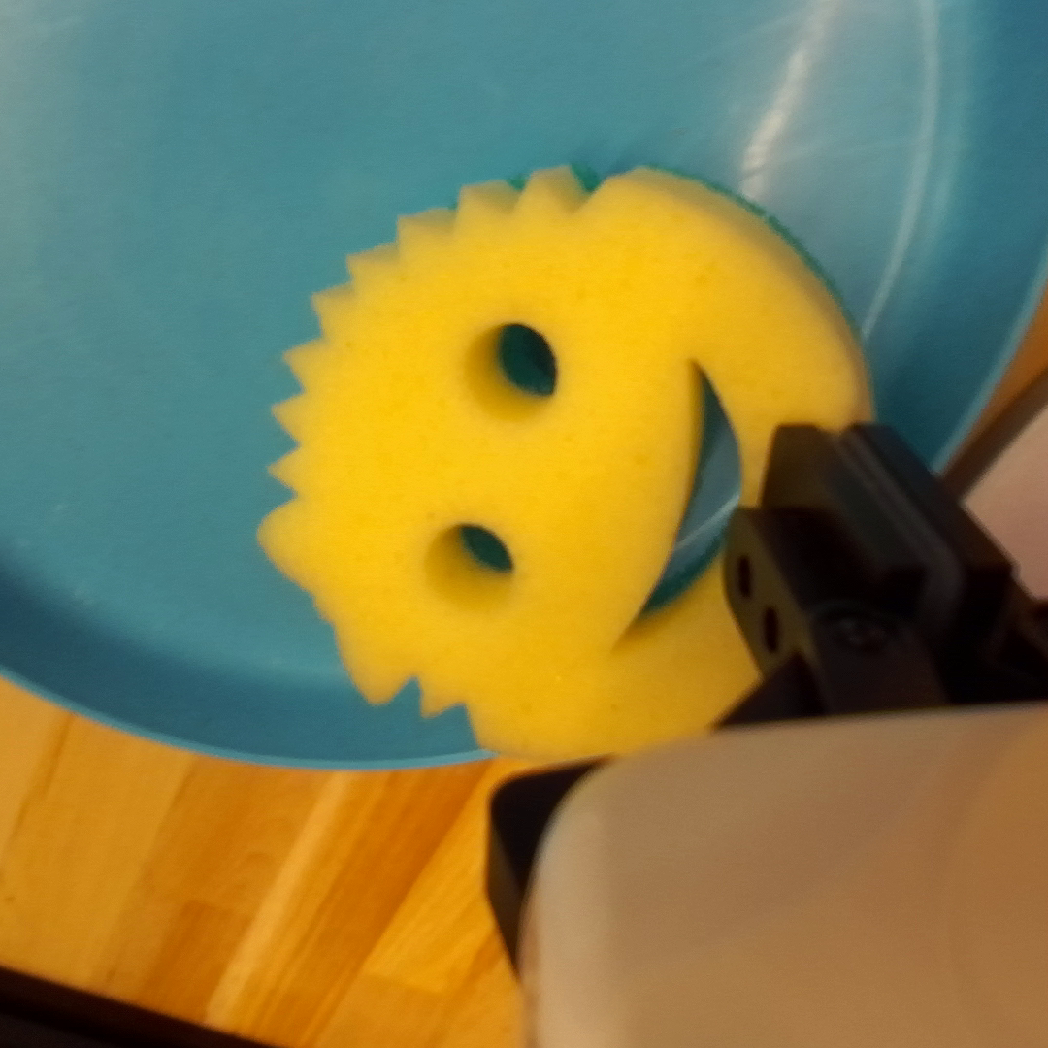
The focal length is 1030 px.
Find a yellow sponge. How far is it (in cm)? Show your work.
Pixel: (492, 420)
Edges: (437, 710), (668, 173)
Apparent span = √((668 - 437)² + (710 - 173)²) = 585 px
Physical span ≈ 10.1 cm
Distance = focal length · physical span / apparent span = 1030 · 10.1 / 585 = 17.8 cm
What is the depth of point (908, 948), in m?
0.063
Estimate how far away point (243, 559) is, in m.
0.234
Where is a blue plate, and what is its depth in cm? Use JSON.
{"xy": [7, 209], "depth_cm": 19.9}
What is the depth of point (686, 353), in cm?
15.9
